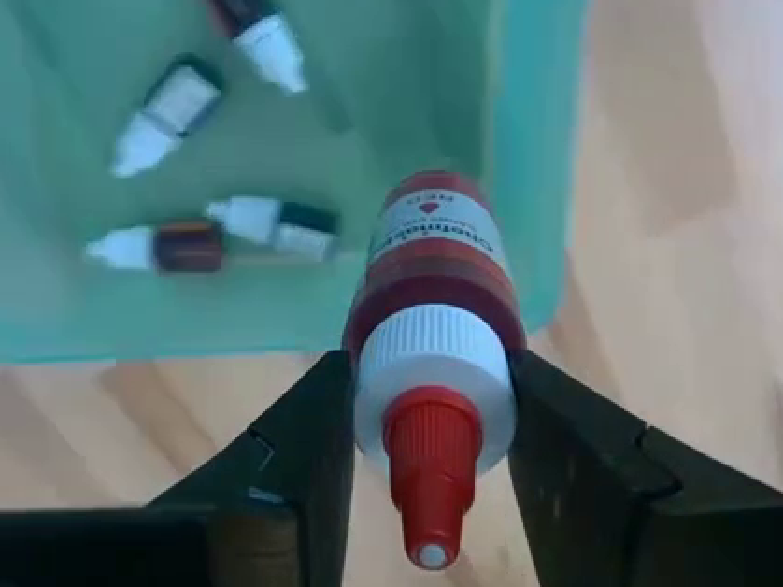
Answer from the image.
(1) If a cover slid in from the right edge of the image, would the white cap at pixel (120, 249) be hidden before or after the small bottle at pixel (286, 227)?
Solution: after
(2) If the small bottle at pixel (286, 227) is going to bump into the white cap at pixel (120, 249) by moving sideways, it has to move which way in the picture, right or left?
Solution: left
